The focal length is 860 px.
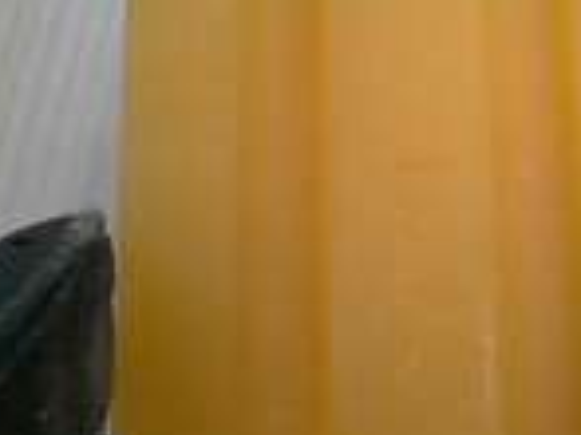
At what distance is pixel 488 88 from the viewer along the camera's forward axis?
102mm

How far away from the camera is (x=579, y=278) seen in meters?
0.096

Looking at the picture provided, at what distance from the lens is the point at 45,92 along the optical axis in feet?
0.679

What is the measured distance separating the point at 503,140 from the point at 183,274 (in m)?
0.041

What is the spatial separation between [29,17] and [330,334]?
0.146 meters

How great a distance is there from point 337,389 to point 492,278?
0.021m

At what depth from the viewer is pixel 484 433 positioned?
93 millimetres

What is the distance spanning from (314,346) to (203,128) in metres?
0.030

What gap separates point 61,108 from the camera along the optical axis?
20.6cm

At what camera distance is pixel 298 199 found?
0.102 meters

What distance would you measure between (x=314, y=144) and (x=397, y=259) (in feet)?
0.056

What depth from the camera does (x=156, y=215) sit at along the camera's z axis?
10.4 cm

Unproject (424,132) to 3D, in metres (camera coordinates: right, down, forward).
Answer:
(0.016, -0.010, 0.101)

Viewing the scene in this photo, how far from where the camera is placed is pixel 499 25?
0.103m

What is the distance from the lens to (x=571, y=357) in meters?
0.094

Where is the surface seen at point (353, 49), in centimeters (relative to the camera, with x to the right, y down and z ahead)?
(0.8, -2.0, 10.4)

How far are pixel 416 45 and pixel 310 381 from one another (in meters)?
0.042

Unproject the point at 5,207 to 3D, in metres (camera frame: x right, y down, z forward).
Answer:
(-0.065, -0.002, 0.202)
